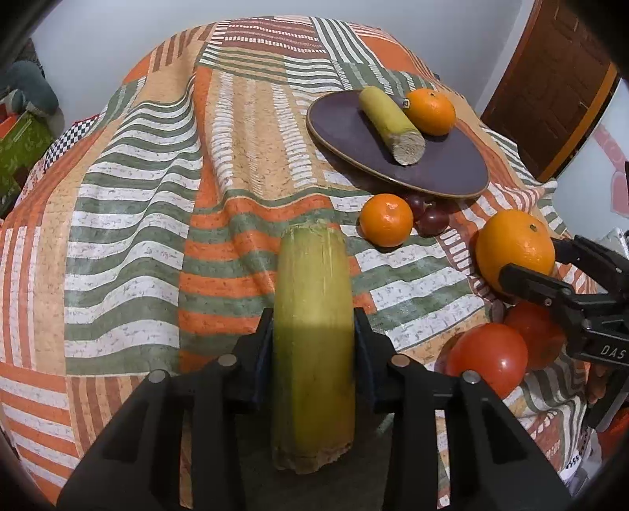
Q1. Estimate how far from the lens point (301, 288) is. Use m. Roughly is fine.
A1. 0.10 meters

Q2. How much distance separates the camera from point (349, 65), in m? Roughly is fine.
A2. 0.31 meters

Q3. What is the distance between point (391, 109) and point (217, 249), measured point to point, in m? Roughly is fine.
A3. 0.20 meters

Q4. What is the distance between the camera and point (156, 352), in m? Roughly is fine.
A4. 0.08 meters

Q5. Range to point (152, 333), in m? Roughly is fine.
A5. 0.09 meters

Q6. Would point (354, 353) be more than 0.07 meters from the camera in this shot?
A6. yes

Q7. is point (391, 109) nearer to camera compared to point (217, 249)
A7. no

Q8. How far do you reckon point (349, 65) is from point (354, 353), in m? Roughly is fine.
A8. 0.42 meters

